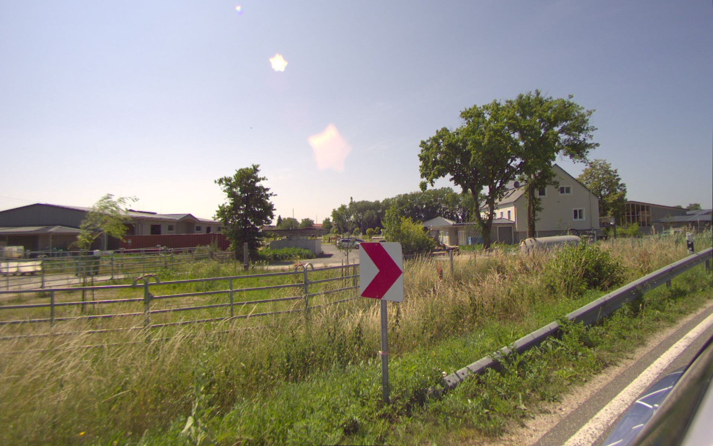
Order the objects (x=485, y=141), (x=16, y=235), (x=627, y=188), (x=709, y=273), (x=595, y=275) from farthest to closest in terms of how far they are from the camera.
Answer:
1. (x=627, y=188)
2. (x=16, y=235)
3. (x=485, y=141)
4. (x=709, y=273)
5. (x=595, y=275)

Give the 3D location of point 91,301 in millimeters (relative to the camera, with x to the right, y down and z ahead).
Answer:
(-10616, 3246, 15015)

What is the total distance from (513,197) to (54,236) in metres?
57.7

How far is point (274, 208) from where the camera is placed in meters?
35.1

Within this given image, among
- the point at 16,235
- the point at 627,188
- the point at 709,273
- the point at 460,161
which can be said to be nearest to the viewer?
the point at 709,273

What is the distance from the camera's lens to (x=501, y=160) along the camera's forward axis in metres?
36.8

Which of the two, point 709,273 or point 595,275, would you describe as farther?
point 709,273

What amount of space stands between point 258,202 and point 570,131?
121ft

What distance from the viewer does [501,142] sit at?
1466 inches

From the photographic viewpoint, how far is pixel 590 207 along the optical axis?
48.7 m

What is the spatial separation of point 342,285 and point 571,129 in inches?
1423

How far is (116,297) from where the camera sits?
15.8 meters

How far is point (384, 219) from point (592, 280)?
62.0 ft

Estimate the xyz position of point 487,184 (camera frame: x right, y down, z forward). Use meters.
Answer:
(13.94, -3.38, 38.04)

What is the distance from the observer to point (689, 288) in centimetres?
801

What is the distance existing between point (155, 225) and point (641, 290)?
70157mm

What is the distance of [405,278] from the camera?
1010 centimetres

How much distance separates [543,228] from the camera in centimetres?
4896

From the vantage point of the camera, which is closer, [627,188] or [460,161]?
[460,161]

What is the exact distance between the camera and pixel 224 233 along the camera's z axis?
34.0 meters

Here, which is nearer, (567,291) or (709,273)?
(567,291)

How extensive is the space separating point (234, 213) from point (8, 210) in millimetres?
35994

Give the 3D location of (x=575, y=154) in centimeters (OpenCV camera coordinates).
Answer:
(2252, -620, 3706)
